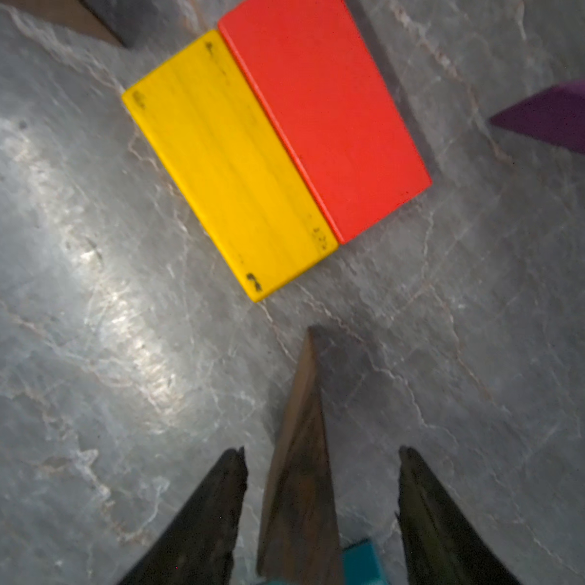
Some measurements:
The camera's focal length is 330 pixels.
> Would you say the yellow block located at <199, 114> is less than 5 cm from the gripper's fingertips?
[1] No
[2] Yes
1
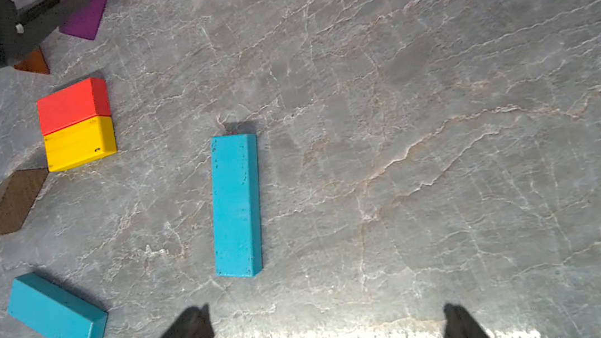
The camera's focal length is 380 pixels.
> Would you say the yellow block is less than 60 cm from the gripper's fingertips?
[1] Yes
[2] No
1
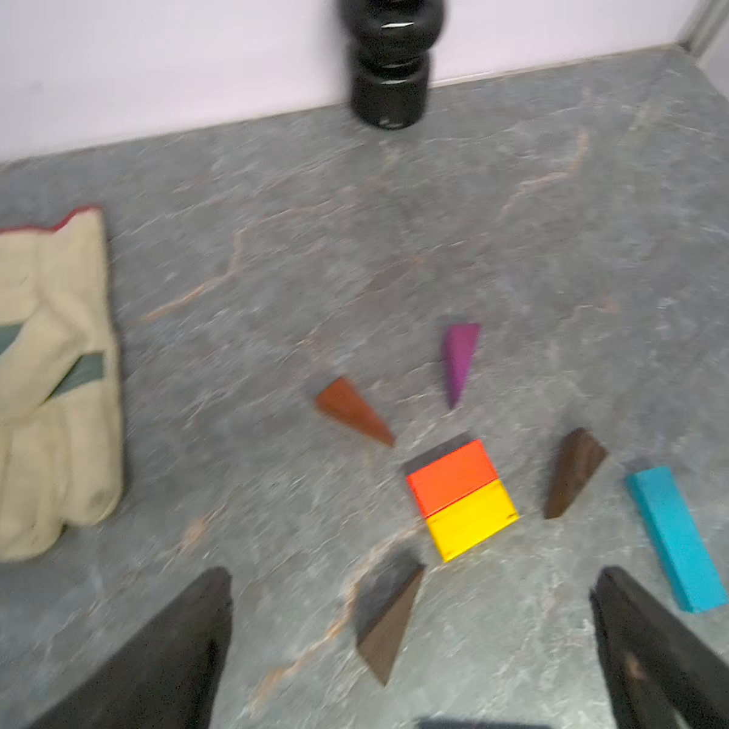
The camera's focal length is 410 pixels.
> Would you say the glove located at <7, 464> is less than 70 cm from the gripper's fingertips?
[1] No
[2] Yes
2
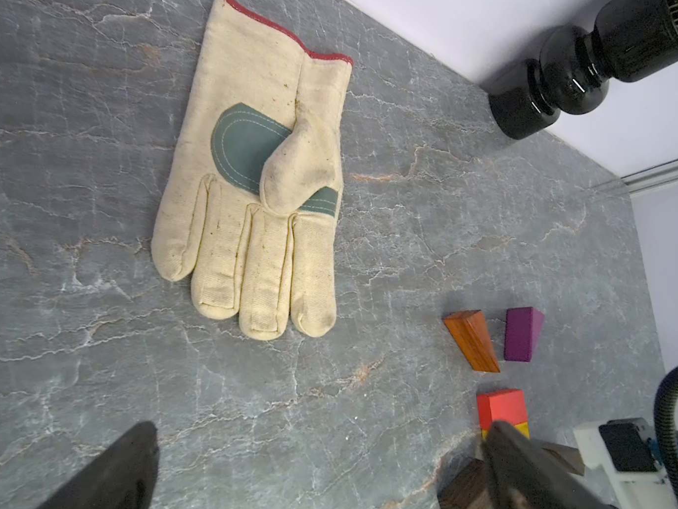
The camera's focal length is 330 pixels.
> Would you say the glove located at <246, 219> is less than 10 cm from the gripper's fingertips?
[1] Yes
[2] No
2
